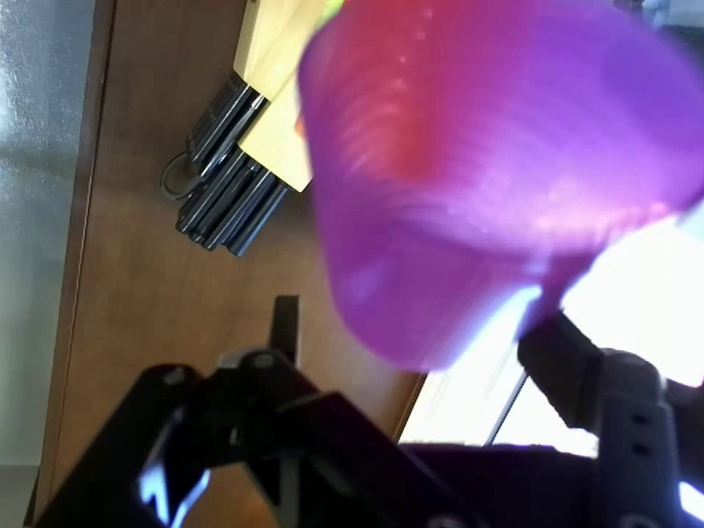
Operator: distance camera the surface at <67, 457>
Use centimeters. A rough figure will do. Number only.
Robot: 85
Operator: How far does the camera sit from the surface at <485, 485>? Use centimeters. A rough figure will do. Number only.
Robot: 9
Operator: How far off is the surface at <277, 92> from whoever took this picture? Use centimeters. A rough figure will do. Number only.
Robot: 57
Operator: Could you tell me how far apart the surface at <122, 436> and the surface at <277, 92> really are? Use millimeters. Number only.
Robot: 530
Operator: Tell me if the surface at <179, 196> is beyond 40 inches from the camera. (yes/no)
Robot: no
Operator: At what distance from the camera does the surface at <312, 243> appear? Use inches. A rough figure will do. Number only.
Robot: 31
